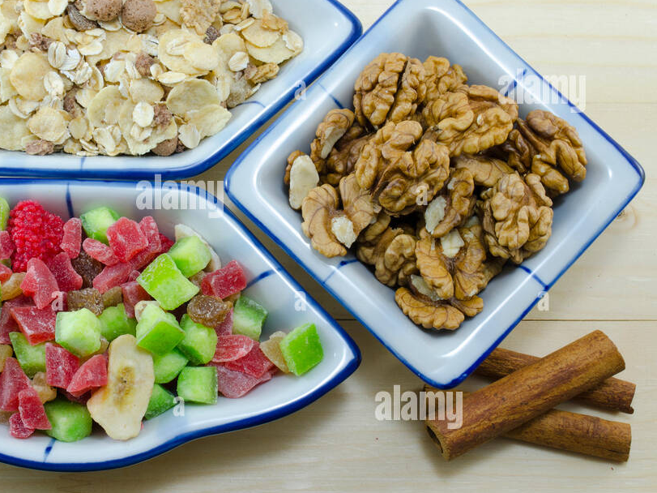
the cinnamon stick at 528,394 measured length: 3 in
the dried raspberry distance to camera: 14 in
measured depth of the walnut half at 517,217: 14 in
